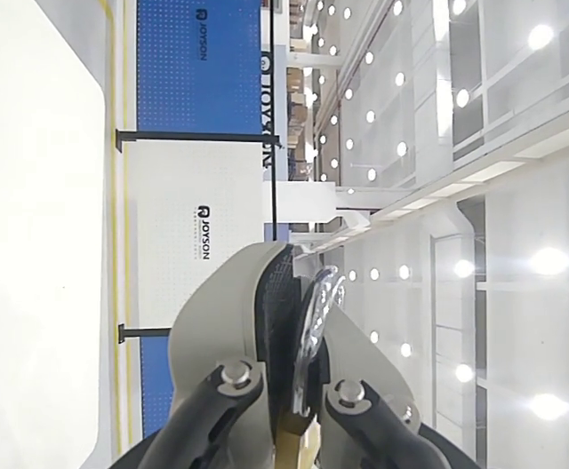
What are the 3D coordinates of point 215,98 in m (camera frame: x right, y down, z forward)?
(-0.512, -1.012, 3.337)

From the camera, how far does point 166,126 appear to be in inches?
130.09

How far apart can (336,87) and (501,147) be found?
4.459 meters

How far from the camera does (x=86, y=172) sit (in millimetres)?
660

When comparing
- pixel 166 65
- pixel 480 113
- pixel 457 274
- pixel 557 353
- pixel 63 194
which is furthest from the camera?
pixel 457 274

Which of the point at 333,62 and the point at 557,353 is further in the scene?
the point at 333,62

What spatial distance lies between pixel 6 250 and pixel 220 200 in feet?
9.384

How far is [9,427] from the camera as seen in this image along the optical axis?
41.5 cm

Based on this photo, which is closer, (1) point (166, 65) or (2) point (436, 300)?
(1) point (166, 65)

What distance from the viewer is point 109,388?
2.971 meters

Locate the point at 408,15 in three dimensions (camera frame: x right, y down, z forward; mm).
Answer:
(2590, -4557, 9222)

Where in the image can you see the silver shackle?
(318,306)

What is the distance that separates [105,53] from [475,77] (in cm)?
699.9

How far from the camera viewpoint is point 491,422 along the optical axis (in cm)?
782.3

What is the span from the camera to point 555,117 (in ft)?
21.230

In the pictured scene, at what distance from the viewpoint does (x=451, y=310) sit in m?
8.646

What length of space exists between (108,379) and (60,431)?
272.7 centimetres

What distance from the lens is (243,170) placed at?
129.58 inches
